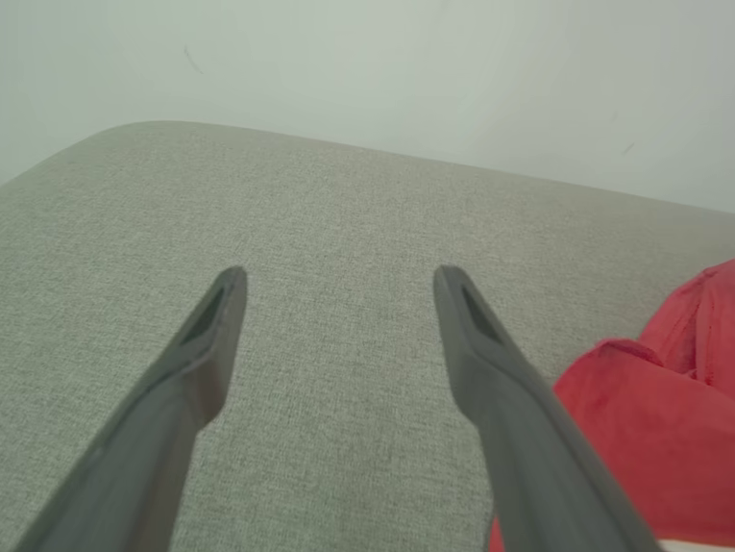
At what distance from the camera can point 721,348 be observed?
0.237m

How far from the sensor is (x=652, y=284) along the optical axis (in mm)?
309

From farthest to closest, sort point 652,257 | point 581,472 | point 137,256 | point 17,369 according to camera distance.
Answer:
point 652,257, point 137,256, point 17,369, point 581,472

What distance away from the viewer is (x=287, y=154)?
41.4cm

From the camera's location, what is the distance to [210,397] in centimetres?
8.3

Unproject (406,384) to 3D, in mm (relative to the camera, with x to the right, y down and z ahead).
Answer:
(19, 51, 221)

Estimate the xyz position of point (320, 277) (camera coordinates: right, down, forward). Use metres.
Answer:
(-0.027, 0.001, 0.271)

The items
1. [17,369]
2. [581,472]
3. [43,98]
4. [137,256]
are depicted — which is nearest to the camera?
[581,472]

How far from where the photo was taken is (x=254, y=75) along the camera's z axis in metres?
0.596

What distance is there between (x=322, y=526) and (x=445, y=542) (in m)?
0.046

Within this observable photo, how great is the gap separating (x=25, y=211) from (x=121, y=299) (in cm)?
13.8

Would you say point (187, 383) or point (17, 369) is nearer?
point (187, 383)

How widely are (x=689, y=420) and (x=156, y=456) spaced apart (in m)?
0.203

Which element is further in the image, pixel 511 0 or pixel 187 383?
pixel 511 0

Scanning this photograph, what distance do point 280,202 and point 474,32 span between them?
0.373m

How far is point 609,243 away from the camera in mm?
347

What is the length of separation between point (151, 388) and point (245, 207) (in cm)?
26.5

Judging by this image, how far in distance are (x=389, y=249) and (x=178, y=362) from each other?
0.231 m

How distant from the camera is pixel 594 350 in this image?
0.228 meters

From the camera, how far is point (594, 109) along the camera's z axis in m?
0.583

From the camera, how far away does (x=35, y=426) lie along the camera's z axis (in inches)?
7.11

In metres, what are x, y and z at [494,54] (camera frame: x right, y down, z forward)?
(0.154, -0.268, 0.560)

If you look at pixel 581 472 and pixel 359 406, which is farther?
pixel 359 406
